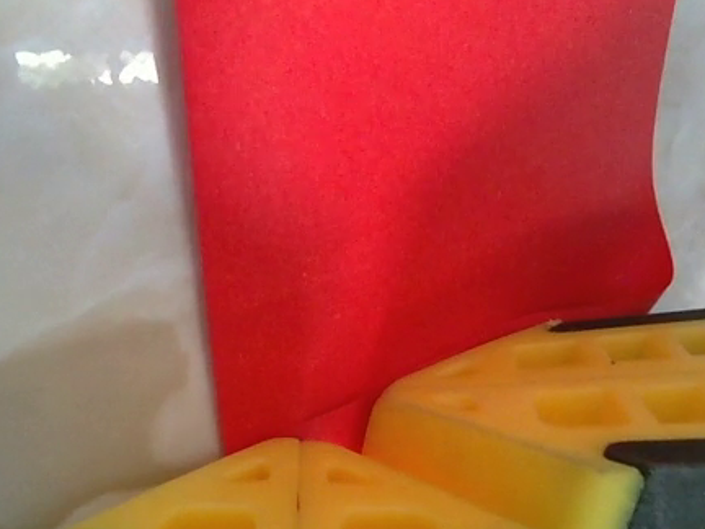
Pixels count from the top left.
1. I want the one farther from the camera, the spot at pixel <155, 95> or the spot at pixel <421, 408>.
spot at pixel <421, 408>
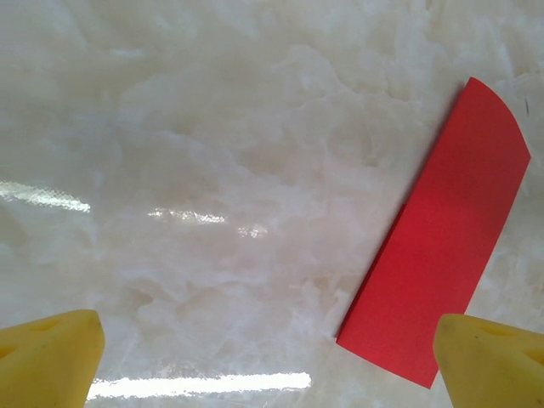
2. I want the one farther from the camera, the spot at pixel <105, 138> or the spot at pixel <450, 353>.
spot at pixel <105, 138>
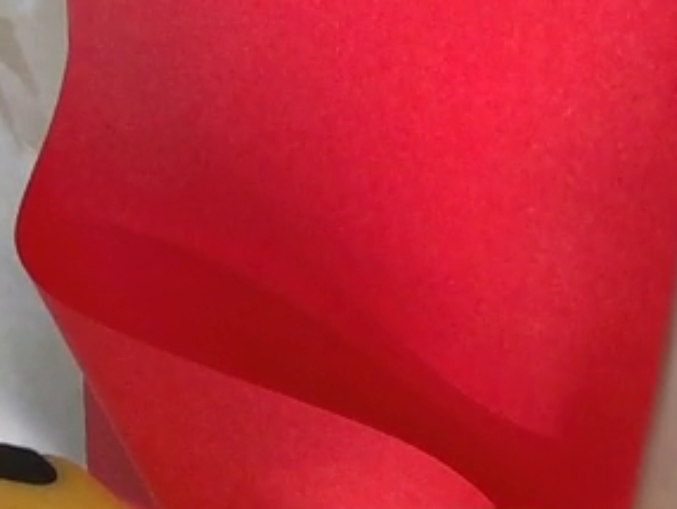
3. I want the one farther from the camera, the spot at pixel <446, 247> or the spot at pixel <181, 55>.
spot at pixel <181, 55>
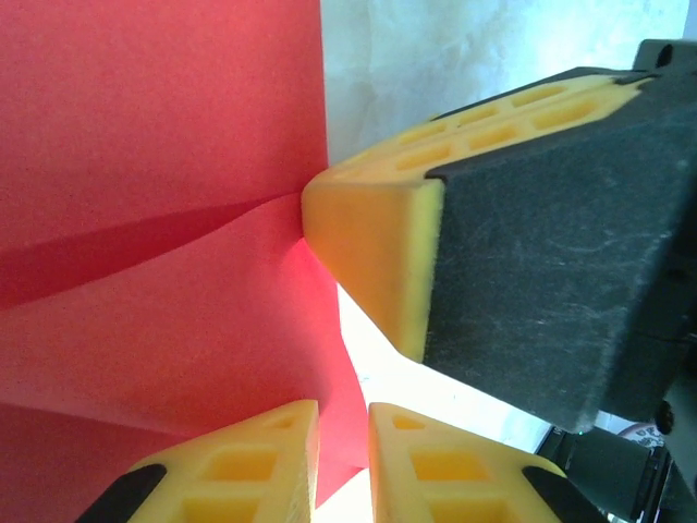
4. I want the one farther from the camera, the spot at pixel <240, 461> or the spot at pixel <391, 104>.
spot at pixel <391, 104>
